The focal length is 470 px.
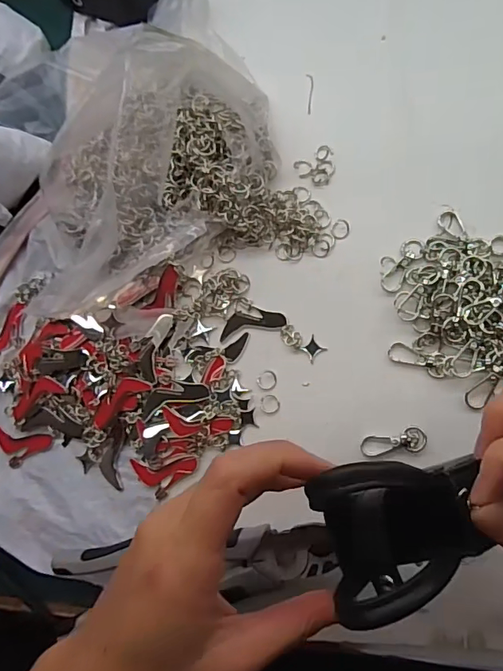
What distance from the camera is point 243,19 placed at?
381 mm

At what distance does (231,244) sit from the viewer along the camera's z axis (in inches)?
13.38

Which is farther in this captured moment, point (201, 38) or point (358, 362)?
point (201, 38)

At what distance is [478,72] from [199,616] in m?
0.379

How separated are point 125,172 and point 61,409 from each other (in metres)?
0.167

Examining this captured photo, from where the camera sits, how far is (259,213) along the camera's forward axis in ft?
1.063

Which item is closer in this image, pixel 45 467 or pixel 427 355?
pixel 427 355

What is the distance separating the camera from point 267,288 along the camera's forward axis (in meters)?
0.325

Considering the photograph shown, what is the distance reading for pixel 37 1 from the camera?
0.461 meters

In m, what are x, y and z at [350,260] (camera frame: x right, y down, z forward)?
(0.068, -0.049, 0.313)

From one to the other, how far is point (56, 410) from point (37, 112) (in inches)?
8.78

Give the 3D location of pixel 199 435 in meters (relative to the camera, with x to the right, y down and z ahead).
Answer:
(-0.031, 0.065, 0.311)

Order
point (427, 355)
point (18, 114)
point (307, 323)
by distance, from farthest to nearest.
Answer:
point (18, 114) → point (307, 323) → point (427, 355)

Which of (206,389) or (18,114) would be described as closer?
(206,389)

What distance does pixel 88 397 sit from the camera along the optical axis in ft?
1.127

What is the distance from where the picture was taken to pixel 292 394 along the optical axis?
30.6 centimetres

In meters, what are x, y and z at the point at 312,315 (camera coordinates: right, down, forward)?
(0.042, -0.012, 0.312)

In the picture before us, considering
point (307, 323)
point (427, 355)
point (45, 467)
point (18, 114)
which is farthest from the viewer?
point (18, 114)

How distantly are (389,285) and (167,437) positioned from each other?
0.581 ft

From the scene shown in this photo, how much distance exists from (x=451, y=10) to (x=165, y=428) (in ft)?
1.175

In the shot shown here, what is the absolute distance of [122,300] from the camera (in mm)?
349

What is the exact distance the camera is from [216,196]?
320 mm

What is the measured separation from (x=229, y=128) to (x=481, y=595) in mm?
327
